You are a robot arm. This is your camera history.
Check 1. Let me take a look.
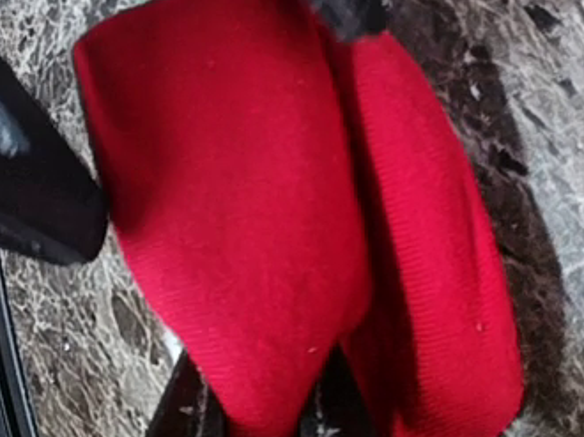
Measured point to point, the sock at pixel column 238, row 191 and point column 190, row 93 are 1.3 cm apart.
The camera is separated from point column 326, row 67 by 7.4 cm.
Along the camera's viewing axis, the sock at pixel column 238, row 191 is 6.9 cm out.
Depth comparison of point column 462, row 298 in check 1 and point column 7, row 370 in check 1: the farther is point column 7, row 370 in check 1.
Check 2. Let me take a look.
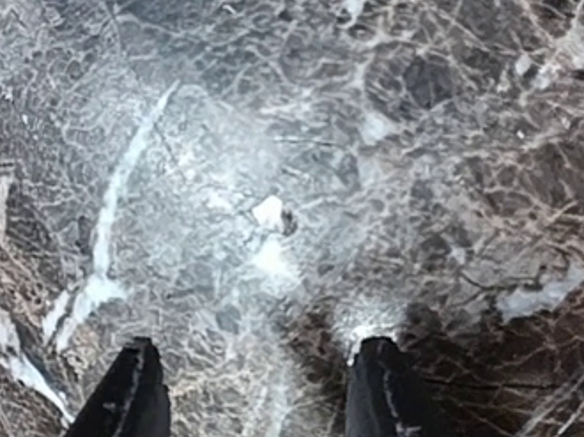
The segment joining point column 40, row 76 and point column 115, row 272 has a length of 5.0 cm.
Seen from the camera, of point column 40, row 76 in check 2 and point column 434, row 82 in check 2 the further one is point column 40, row 76 in check 2.
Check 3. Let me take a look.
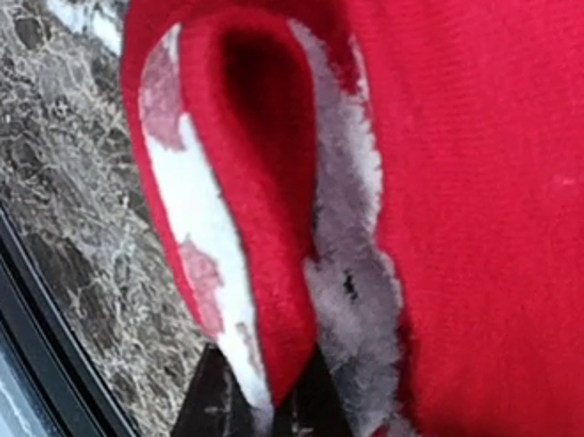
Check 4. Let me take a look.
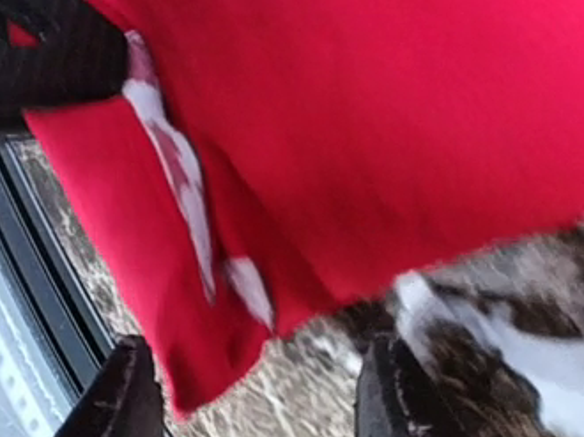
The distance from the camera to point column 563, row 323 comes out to 7.8 cm.
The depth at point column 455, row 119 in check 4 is 7.7 cm.
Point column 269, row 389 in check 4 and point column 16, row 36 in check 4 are 8.7 cm apart.
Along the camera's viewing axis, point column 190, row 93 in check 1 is 7.0 cm out.
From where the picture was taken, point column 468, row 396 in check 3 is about 7.1 cm away.
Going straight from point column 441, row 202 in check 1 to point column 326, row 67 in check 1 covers 2.2 cm.
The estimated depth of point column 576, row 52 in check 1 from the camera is 7.3 cm.
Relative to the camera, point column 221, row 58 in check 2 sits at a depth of 10.8 cm.
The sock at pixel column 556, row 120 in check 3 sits 5.4 cm from the camera.
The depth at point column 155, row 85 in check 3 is 6.8 cm.
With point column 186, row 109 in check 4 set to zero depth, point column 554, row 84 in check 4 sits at -3.9 cm.
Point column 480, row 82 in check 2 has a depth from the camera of 8.9 cm.
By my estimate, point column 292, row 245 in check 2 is 10.7 cm from the camera.
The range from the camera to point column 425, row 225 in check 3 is 6.8 cm.
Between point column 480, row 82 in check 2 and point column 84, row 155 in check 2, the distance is 8.4 cm.
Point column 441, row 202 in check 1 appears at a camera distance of 7.3 cm.
